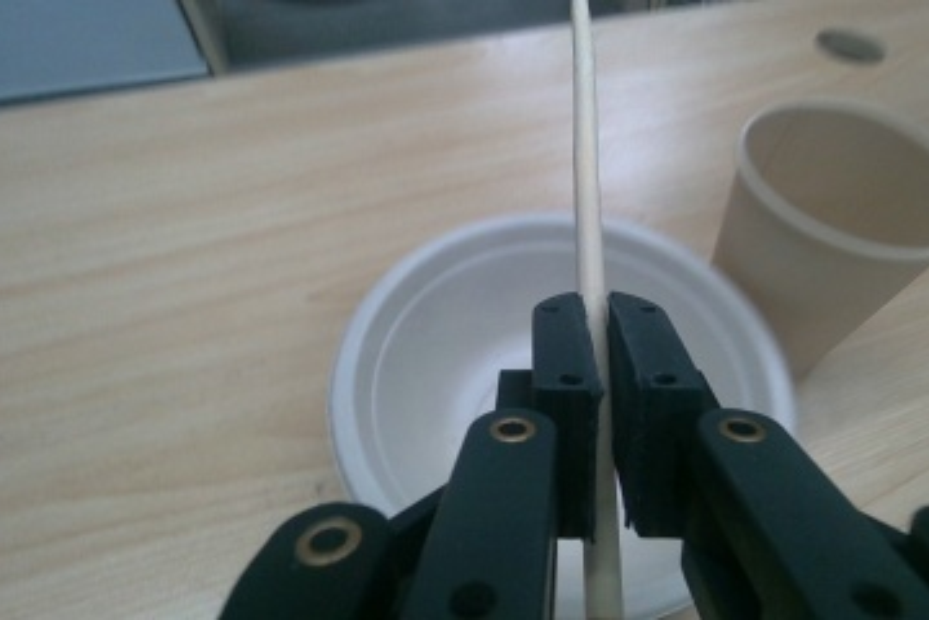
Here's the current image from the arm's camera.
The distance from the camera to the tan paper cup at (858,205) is twenty-one centimetres.
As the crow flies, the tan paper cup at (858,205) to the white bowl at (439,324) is sixteen centimetres.
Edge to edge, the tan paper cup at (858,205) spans eight centimetres.
